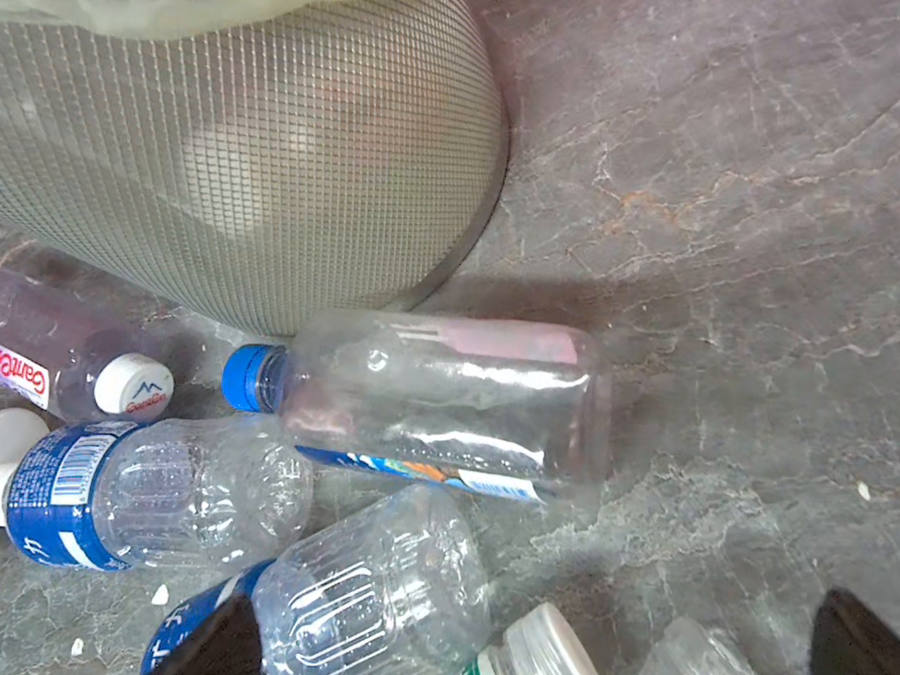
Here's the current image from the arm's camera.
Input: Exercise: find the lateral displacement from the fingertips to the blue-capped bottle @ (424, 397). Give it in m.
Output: Left by 0.04 meters.
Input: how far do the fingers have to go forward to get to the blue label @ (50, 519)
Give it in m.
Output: Roughly 0.14 meters.
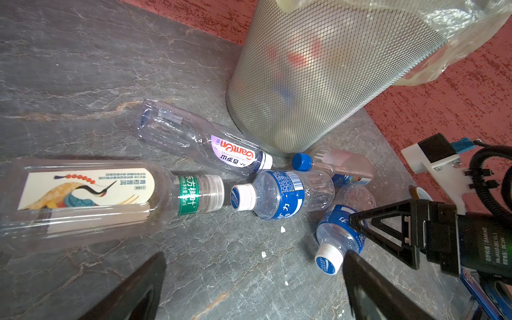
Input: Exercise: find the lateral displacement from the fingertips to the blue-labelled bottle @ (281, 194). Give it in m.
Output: Right by 0.04 meters.
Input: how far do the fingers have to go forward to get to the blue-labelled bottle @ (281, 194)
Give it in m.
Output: Roughly 0.12 meters.
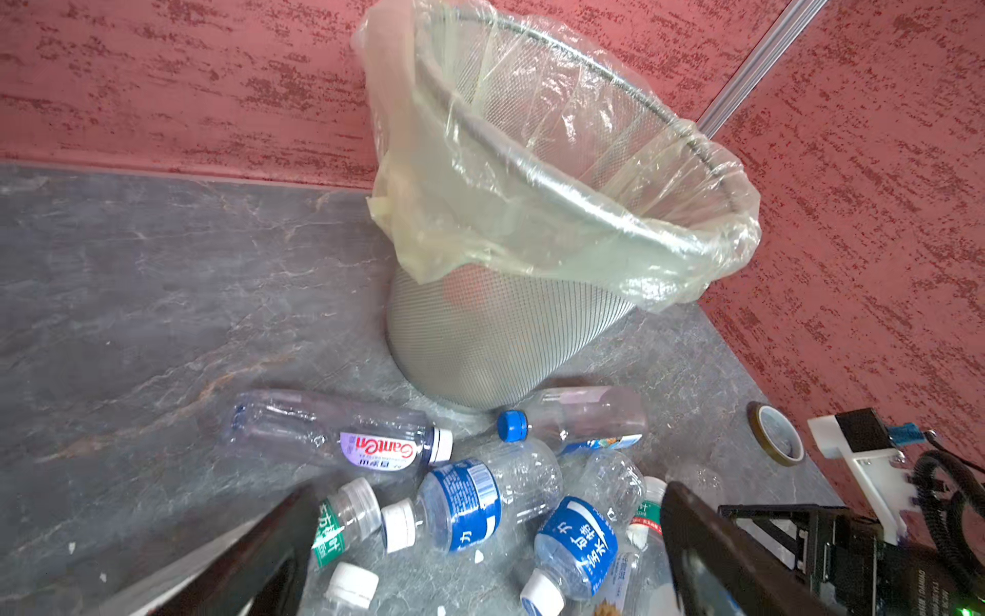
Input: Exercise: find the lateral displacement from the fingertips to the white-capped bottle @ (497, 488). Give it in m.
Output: Right by 0.01 meters.
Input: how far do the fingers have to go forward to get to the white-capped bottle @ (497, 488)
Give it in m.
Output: Roughly 0.14 meters.
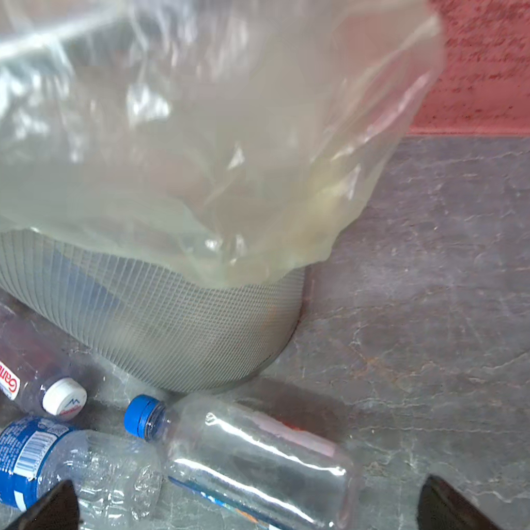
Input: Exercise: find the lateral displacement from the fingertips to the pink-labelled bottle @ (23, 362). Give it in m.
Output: Left by 0.19 meters.
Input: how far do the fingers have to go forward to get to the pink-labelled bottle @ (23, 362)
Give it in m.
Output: Roughly 0.19 meters.
